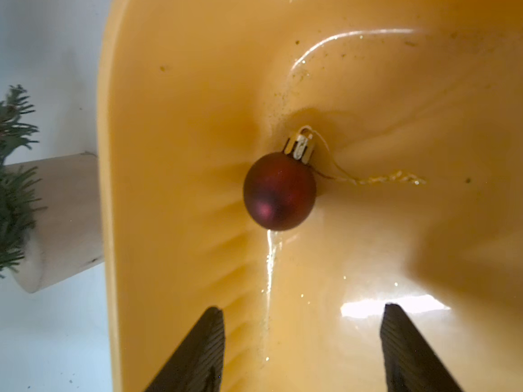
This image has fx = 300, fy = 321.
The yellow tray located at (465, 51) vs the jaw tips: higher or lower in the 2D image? higher
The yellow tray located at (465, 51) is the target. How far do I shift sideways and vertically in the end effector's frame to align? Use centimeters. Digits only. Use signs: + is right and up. +5.0, +7.2
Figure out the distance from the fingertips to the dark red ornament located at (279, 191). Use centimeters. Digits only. 4.0
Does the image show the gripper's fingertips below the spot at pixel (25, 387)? no
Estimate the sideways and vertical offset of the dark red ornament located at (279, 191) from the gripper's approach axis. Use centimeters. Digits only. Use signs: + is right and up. -0.7, +2.8
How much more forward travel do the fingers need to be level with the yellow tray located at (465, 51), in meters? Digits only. 0.032
